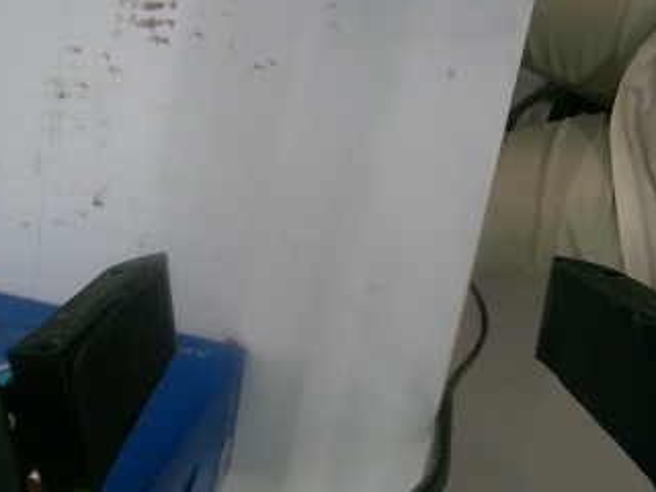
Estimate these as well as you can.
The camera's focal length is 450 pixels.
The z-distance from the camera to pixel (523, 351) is 1022 mm.
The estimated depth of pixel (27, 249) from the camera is 310 mm.
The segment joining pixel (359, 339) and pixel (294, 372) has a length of 52 mm.
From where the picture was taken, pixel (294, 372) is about 312 mm away.
